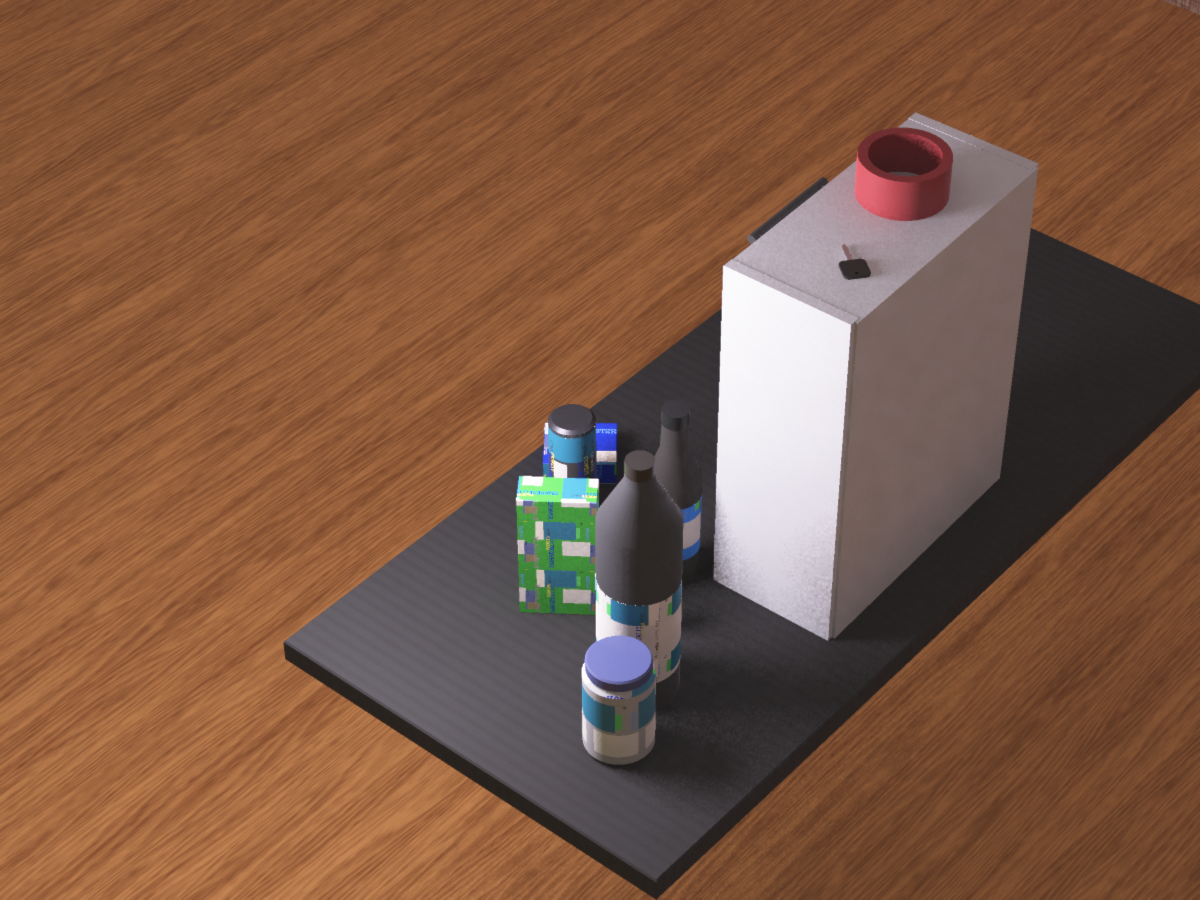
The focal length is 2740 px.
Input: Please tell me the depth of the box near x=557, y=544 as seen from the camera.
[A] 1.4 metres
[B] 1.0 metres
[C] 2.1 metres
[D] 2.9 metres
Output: D
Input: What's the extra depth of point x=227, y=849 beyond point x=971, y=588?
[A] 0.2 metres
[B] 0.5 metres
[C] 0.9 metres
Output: C
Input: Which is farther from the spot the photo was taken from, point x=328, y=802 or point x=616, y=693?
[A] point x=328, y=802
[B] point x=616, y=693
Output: A
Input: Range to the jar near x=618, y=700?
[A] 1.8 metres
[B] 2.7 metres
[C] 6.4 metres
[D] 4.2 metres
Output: B
